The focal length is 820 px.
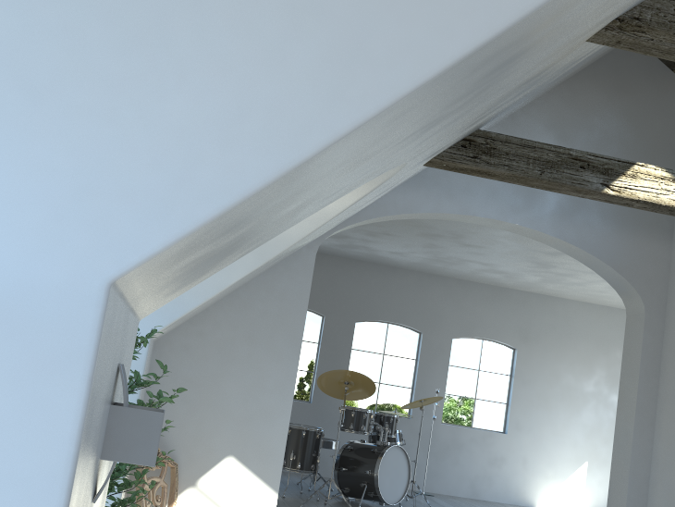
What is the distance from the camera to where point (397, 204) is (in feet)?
19.9

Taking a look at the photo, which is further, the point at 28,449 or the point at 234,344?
the point at 234,344

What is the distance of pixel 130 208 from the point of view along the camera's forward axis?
1.35m

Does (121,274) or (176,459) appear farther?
(176,459)

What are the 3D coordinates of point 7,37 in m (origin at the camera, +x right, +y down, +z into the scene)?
(-0.53, -0.35, 1.29)

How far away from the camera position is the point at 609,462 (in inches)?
459

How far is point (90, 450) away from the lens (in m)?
1.52

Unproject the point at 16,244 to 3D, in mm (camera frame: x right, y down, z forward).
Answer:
(-524, -14, 1314)

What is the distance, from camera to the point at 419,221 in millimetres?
8243

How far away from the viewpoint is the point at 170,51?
1329 millimetres

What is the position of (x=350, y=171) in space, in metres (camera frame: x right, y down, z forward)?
(0.03, -0.22, 2.17)

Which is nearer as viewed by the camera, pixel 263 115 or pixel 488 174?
pixel 263 115

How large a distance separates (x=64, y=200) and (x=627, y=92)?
601 cm

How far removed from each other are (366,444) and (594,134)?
165 inches

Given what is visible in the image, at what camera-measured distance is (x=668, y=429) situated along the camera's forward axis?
608cm

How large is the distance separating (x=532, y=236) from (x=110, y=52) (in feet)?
17.9

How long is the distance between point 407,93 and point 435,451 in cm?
1028

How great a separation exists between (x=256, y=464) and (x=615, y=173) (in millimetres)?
3016

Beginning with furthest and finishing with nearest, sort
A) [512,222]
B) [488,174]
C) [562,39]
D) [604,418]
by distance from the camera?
[604,418] → [512,222] → [488,174] → [562,39]

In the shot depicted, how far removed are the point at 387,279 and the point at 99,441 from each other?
968 centimetres

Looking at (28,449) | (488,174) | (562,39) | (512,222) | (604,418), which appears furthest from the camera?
(604,418)

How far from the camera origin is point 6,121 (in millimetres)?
1314

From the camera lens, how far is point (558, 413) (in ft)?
38.0
